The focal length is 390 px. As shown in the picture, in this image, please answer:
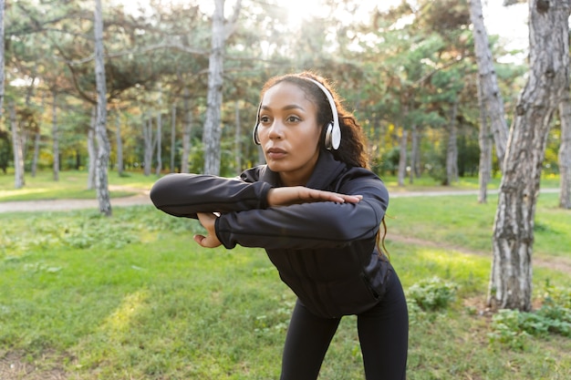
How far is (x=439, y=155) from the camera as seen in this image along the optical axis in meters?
39.0

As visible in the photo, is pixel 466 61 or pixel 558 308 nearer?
pixel 558 308

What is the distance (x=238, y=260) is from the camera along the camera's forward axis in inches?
285

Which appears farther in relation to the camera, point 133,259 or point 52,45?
point 52,45

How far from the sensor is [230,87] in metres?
17.3

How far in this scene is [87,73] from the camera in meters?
14.5

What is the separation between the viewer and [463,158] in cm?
4097

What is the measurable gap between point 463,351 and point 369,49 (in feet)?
44.7

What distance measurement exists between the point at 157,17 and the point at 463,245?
10855 millimetres

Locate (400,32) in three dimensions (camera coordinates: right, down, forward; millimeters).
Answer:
(4163, -5693, 14055)

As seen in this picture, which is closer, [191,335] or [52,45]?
[191,335]

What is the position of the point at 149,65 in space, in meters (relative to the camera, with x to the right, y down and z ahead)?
(-5.10, -4.68, 14.58)

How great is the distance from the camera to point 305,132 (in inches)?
68.9

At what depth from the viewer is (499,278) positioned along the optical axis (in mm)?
4789

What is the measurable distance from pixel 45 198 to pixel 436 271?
16846mm

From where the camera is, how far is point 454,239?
9508mm

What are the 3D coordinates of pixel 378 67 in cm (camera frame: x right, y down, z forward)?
(319, -417, 1328)

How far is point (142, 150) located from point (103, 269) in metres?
44.9

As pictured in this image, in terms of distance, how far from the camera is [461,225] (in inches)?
448

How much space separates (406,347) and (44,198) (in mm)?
18800

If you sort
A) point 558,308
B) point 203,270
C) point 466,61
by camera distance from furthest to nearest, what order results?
point 466,61 > point 203,270 > point 558,308

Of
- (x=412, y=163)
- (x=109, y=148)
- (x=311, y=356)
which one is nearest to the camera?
(x=311, y=356)

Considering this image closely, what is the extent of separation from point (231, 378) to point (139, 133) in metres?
44.4
